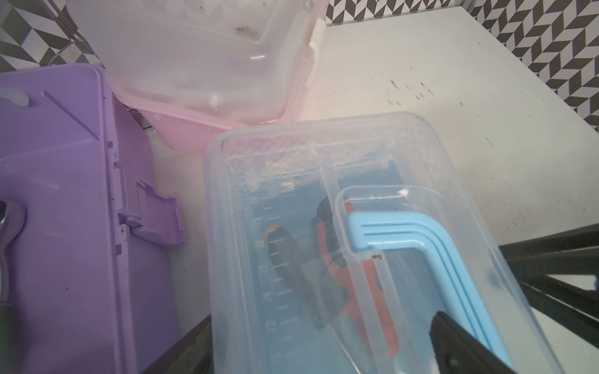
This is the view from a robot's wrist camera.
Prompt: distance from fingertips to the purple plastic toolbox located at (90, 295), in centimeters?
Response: roughly 21.3 centimeters

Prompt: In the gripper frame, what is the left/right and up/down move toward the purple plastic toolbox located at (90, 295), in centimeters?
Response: left by 19.3 centimeters and down by 6.5 centimeters

